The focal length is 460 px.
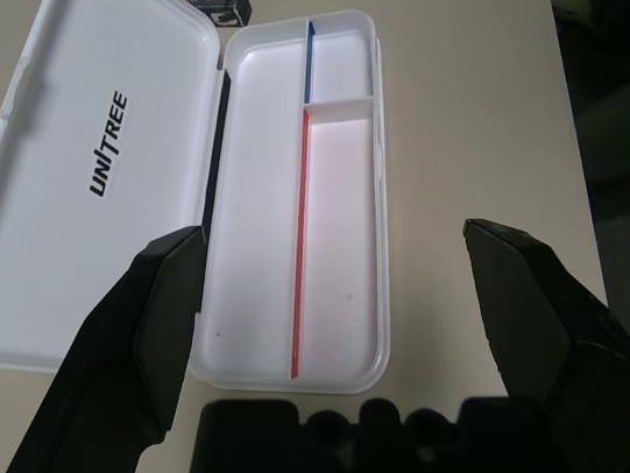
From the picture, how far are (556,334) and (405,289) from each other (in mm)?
119

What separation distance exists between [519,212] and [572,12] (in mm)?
1092

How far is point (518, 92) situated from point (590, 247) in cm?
8.5

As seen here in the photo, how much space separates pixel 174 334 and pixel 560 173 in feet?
0.61

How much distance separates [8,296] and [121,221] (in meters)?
0.05

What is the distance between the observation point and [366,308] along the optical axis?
0.20 metres

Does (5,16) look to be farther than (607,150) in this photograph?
No

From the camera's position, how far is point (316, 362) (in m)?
0.19

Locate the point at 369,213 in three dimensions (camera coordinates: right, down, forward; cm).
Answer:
(2.5, -1.1, 21.5)

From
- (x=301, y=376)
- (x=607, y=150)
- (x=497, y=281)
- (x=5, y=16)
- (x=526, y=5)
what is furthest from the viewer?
(x=607, y=150)

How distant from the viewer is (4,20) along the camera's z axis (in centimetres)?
31.9

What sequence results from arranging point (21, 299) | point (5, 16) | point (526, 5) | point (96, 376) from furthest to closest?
point (5, 16), point (526, 5), point (21, 299), point (96, 376)

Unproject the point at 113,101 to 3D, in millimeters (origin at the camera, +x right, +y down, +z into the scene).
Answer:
(-92, -61, 203)

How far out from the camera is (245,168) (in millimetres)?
234

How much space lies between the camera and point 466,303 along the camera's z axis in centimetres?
19.5

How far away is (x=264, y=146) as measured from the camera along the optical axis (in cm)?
23.8

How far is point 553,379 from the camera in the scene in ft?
0.27

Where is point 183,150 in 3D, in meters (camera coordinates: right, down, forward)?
(-0.067, -0.043, 0.229)

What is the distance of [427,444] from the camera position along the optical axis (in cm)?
6.3

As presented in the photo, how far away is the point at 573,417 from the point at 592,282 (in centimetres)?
12.8

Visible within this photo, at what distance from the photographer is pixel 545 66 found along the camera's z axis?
232 mm

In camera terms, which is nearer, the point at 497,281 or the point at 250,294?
the point at 497,281

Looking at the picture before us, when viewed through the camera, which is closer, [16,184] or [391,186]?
[16,184]
